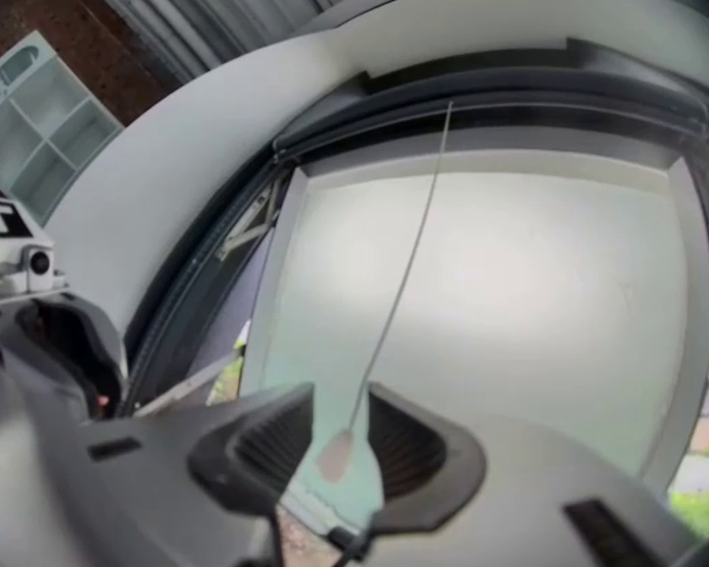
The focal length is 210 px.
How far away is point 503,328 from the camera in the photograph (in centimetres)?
24.2

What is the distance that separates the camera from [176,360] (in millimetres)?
329

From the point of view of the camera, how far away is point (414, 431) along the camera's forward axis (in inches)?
2.75

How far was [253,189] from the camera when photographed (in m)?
0.404

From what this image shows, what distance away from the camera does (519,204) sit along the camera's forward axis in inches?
9.98

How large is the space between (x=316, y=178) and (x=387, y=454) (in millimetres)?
556

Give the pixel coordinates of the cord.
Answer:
(413,257)

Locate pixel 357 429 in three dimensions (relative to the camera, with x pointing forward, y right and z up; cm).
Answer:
(30.6, 0.8, -24.9)

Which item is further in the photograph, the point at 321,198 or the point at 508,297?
the point at 321,198

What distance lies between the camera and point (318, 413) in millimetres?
351

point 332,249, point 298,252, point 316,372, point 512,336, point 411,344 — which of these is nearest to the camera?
point 512,336

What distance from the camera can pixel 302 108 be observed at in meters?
0.543

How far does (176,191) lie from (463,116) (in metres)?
0.543

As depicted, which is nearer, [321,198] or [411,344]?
[411,344]

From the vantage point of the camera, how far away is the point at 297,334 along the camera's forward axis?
0.421 metres

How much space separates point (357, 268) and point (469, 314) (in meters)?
0.203

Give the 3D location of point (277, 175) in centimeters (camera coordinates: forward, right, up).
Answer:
(44.4, -18.2, 26.4)

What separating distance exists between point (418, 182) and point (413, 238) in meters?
0.110
